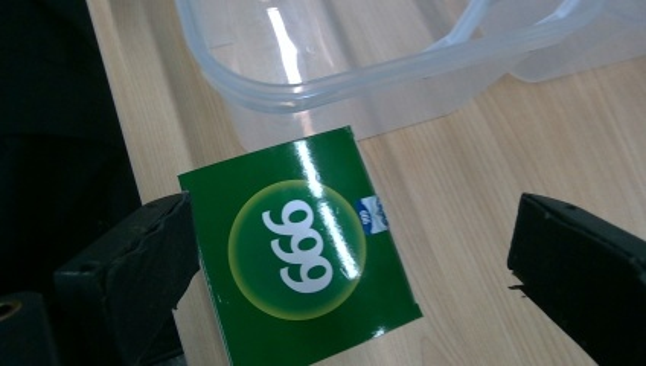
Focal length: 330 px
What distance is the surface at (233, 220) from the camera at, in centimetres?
I'd say 13.0 centimetres.
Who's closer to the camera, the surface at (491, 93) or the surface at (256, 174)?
It's the surface at (256, 174).
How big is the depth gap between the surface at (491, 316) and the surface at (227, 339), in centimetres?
9.3 centimetres farther.
